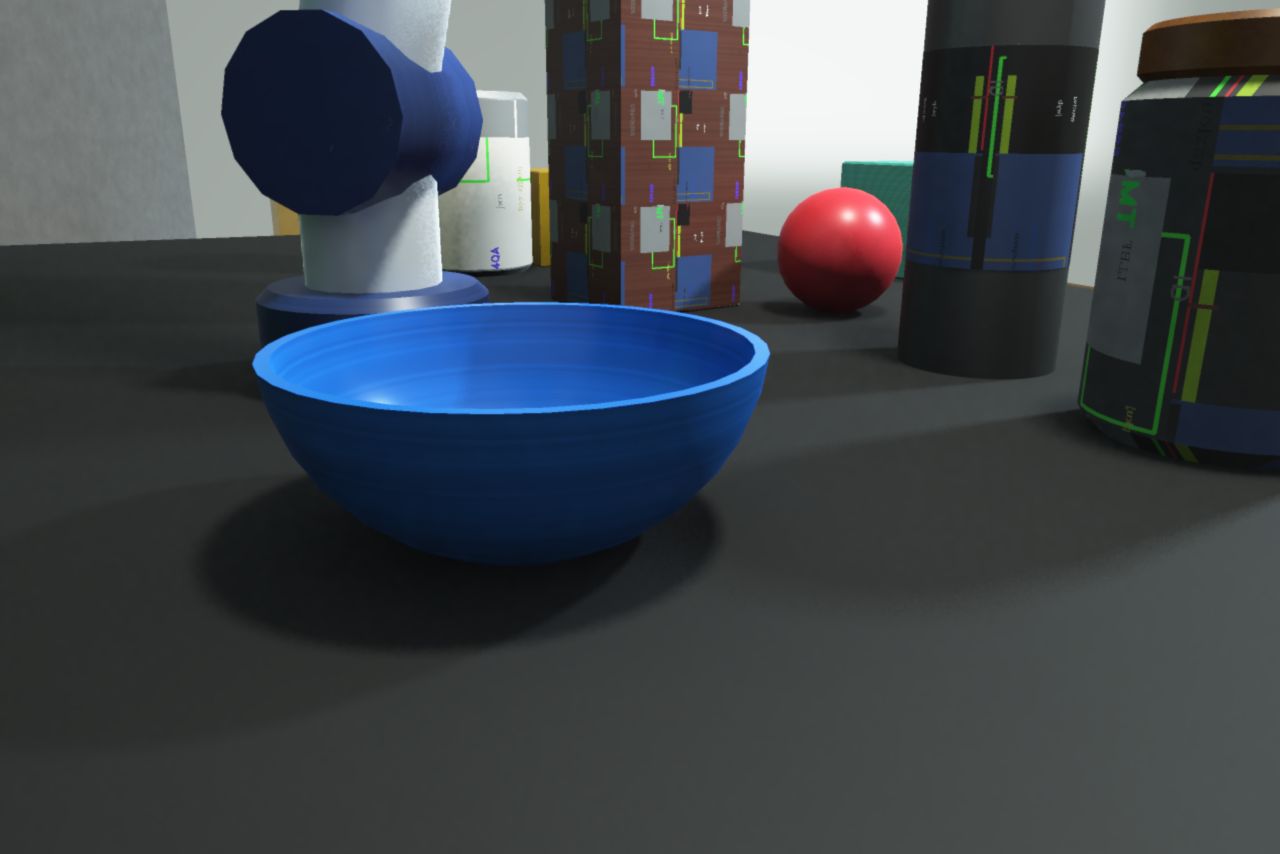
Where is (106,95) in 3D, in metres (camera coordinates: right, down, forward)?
(-2.372, -1.474, 4.232)

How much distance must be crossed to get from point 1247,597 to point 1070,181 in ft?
0.642

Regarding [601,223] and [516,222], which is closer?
[601,223]

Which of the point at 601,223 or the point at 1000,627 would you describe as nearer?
the point at 1000,627

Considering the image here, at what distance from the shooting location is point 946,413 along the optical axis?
30.8 centimetres

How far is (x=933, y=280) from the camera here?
35.4 centimetres

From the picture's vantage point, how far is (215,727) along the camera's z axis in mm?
143

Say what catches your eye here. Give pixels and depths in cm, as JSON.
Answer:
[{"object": "ball", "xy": [839, 250], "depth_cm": 44.5}]

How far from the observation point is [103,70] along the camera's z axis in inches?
165.61

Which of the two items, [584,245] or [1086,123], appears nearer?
[1086,123]

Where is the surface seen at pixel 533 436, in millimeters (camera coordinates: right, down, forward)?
(-18, 2, 159)

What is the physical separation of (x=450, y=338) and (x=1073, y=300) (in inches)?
15.67

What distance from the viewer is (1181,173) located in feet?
0.808

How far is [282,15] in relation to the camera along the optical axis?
0.283 metres

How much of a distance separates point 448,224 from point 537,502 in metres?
0.449

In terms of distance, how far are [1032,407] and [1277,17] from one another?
12.9cm

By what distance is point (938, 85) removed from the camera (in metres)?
0.339

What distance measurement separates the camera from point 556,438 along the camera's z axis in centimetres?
16.0
